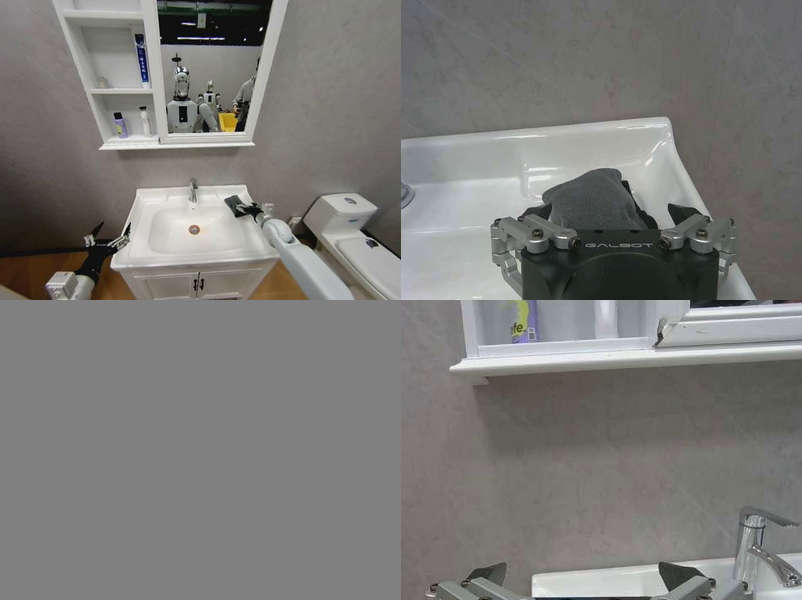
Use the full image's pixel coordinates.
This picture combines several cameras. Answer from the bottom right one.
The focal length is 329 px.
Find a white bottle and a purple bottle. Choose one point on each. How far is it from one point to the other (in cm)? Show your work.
White bottle: at (605, 308), depth ≈ 49.5 cm
Purple bottle: at (521, 314), depth ≈ 49.1 cm
Offset across the image ≈ 12.8 cm
Depth offset = 49.5 − 49.1 = 0.4 cm
Straight-line distance = √(offset across the image² + depth offset²) = √(12.8² + 0.4²) = 12.8 cm
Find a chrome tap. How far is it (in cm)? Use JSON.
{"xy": [758, 539], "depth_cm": 56.1}
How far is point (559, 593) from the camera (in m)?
0.621
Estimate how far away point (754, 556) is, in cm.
56.5
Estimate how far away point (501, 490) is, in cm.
61.8
